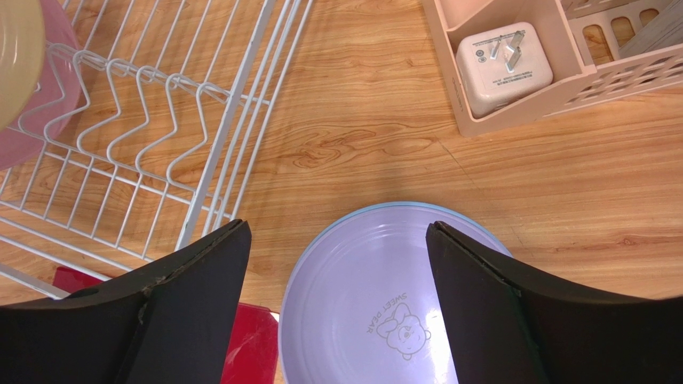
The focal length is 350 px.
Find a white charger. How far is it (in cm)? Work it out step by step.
Pixel: (501, 60)
Edges: (487, 31), (515, 100)
Span in pixels = sqrt((515 - 487)**2 + (100 - 31)**2) = 74 px
Real span ~ 5.8 cm
Depth = focal length * real span / span in pixels = 350 * 5.8 / 74 = 27.4 cm
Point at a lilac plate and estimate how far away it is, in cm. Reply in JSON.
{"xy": [361, 335], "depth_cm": 28.6}
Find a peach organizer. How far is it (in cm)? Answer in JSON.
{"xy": [589, 83], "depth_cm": 23.9}
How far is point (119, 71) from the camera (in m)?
0.38
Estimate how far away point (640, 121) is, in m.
0.29
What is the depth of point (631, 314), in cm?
4.5
